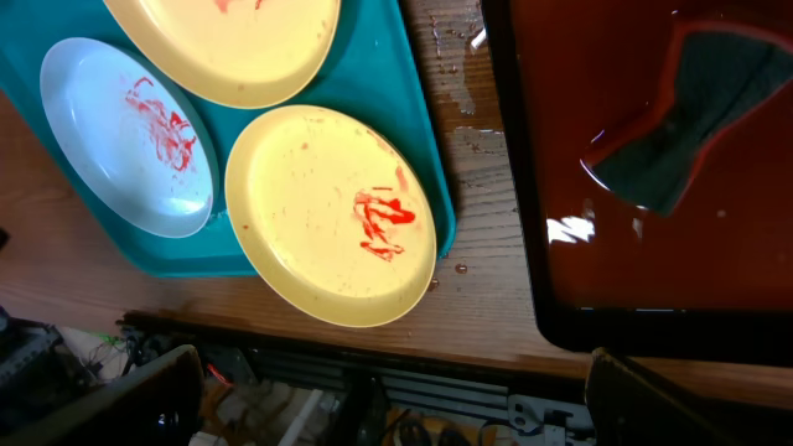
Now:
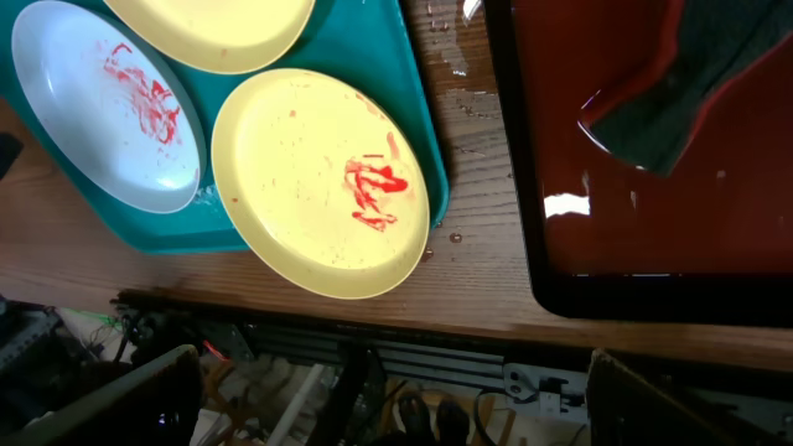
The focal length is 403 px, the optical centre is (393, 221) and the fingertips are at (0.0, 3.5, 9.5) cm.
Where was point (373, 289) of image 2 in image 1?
[379, 317]
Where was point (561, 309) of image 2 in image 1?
[565, 340]
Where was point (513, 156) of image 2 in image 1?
[517, 190]
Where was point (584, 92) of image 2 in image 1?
[587, 133]
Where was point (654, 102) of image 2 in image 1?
[654, 145]
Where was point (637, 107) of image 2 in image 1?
[637, 149]
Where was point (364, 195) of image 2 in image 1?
[373, 225]
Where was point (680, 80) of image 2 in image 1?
[678, 126]
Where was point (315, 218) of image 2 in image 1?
[323, 247]
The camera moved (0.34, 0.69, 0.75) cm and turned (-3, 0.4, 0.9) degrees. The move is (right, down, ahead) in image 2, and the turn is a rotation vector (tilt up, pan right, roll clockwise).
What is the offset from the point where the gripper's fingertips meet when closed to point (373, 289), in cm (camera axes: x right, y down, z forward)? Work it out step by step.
In image 1: (379, 317)
Lens distortion: small
With the camera's turn undone = (379, 317) rotated by (3, -0.4, -0.9) degrees = (378, 295)
Disparity in y = 295 − 289 = 6 px, too small to triangulate
Depth ≈ 33.3 cm
Right of the camera = (x − centre x) × depth / focal length = (373 − 393) × 33.3 / 403 = -1.7 cm
Down from the camera = (y − centre y) × depth / focal length = (289 − 221) × 33.3 / 403 = 5.6 cm
From the fingertips = (right, down, depth) − fingertips = (-1.7, 5.6, 33.3) − (0.0, 3.5, 9.5) = (-1.7, 2.1, 23.8) cm
Between the fingers? no
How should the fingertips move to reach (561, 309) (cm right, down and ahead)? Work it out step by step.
In image 1: (565, 340)
Lens distortion: small
With the camera's turn undone = (565, 340) rotated by (3, -0.4, -0.9) degrees = (561, 314)
Disparity in y = 314 − 309 = 5 px, too small to triangulate
Depth ≈ 28.1 cm
Right of the camera = (x − centre x) × depth / focal length = (561 − 393) × 28.1 / 403 = 11.7 cm
Down from the camera = (y − centre y) × depth / focal length = (309 − 221) × 28.1 / 403 = 6.1 cm
From the fingertips = (right, down, depth) − fingertips = (11.7, 6.1, 28.1) − (0.0, 3.5, 9.5) = (11.7, 2.6, 18.6) cm
Between the fingers? no
